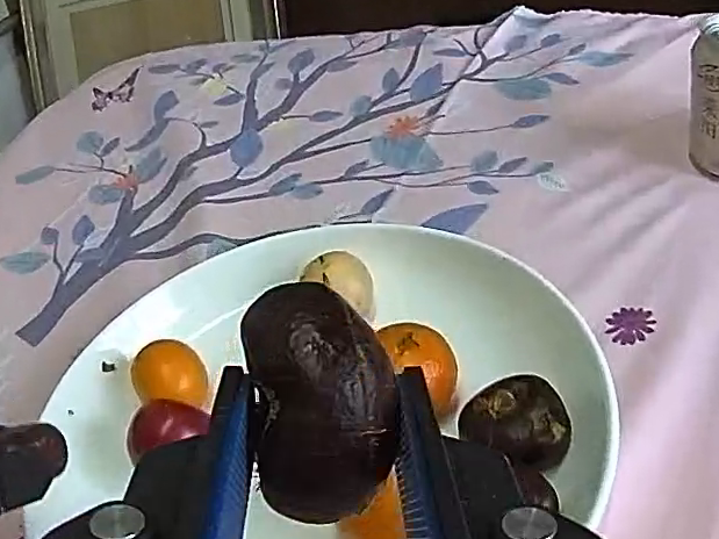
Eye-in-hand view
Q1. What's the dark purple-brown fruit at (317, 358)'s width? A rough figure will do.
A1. Somewhere near 2 centimeters.

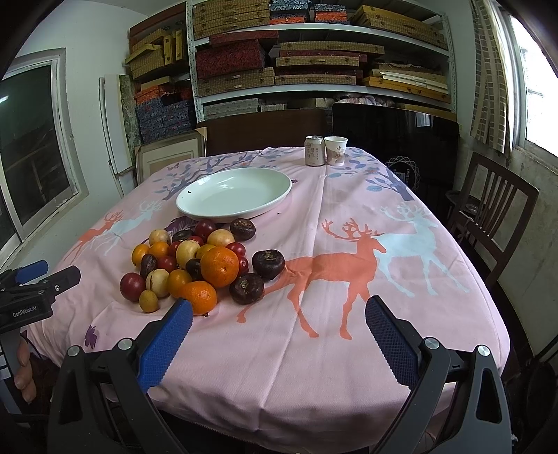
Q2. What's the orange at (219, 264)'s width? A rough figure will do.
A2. Somewhere near 5 centimeters.

